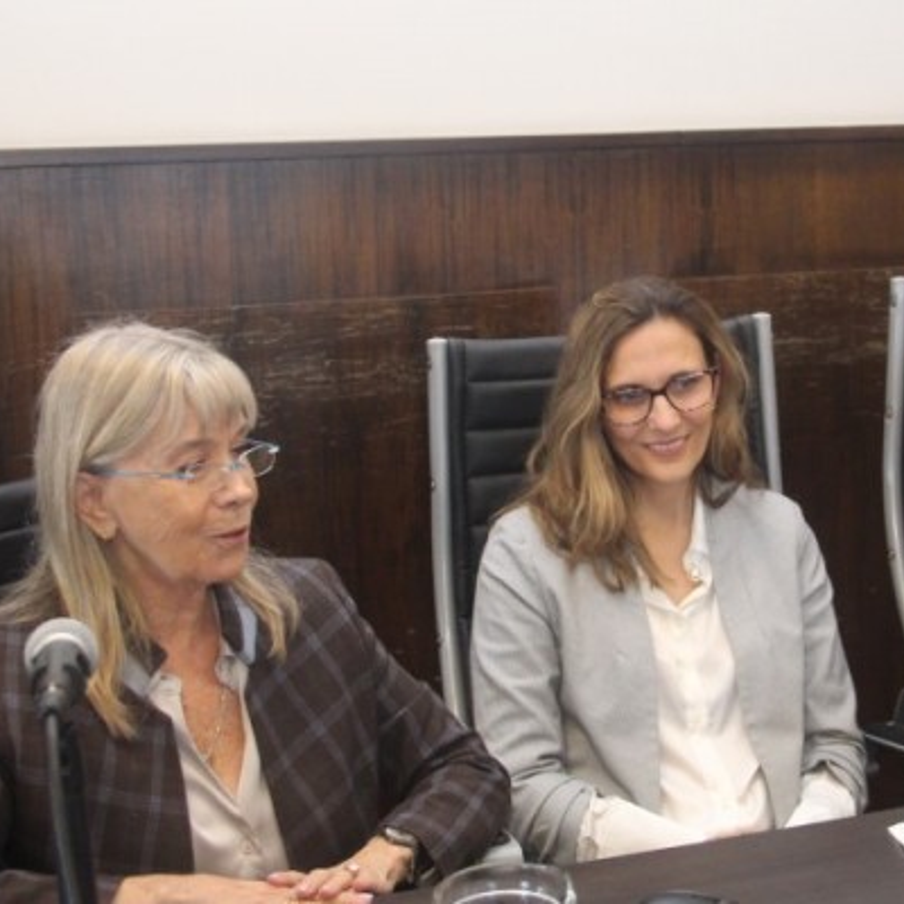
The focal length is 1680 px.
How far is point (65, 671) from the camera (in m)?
1.149
